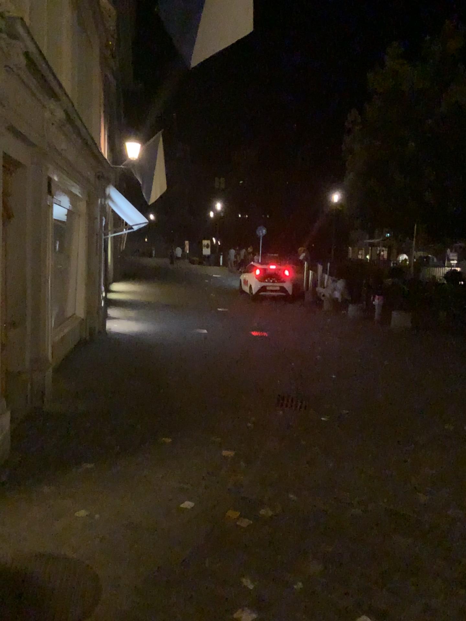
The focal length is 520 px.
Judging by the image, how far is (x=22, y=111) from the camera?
4199 millimetres

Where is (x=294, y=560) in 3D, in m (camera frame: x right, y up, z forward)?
(0.33, -1.37, 2.77)

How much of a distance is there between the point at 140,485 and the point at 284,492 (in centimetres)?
100

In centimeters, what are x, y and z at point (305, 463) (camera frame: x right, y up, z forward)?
(59, -129, 417)

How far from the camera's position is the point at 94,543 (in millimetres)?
2822

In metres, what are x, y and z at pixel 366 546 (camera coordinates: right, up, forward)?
(0.76, -1.37, 2.94)

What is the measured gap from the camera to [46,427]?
4688 millimetres

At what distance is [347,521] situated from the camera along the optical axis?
126 inches

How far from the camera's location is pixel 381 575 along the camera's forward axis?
267 cm

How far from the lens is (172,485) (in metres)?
3.63

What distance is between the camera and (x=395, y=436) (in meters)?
4.89

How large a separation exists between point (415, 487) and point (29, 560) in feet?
8.58

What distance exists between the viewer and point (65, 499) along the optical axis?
10.8 feet

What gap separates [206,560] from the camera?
2.73 metres
